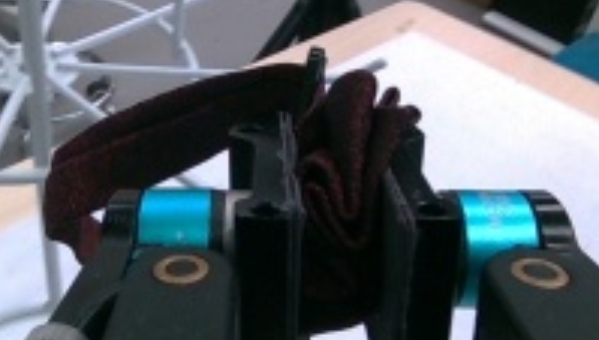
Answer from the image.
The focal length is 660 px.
The surface at 489,218 sits eighty-six millimetres from the camera.
Along the camera's viewing axis, the surface at 194,206 is eighty-seven millimetres out.
From the viewpoint of this photo, the surface at 251,148 is one hundred four millimetres away.
Out of the surface at 272,115 and the surface at 257,31, the one further from the camera is the surface at 257,31.
Between the surface at 419,34 and the surface at 139,121, the one that lies farther from the camera is the surface at 419,34.
The surface at 489,218 and the surface at 139,121 are seventy-six millimetres apart.
